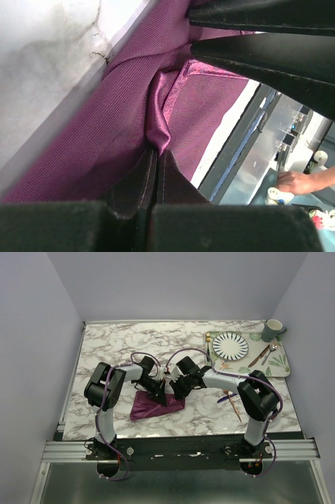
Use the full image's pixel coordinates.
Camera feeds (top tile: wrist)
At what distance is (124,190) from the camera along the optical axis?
0.088 metres

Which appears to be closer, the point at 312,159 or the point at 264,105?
the point at 264,105

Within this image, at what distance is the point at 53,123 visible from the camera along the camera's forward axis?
0.094 m

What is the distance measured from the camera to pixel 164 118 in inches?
5.28

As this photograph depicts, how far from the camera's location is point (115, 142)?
118mm

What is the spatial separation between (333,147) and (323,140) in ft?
0.310

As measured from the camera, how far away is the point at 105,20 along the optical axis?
0.299 ft

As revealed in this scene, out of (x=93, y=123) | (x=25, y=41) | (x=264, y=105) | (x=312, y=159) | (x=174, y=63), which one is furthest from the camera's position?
(x=312, y=159)

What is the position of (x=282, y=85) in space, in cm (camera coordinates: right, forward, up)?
(4.2, 9.6, 1.5)

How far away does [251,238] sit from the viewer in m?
0.031

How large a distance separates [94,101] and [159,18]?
0.136 ft

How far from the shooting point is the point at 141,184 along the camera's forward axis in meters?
0.093

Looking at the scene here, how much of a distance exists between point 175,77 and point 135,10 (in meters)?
0.040

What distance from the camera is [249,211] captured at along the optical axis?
0.032m

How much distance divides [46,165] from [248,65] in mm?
83

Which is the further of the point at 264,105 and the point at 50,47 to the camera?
the point at 264,105

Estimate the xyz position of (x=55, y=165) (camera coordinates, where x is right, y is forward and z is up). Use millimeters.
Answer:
(-40, 96, -14)
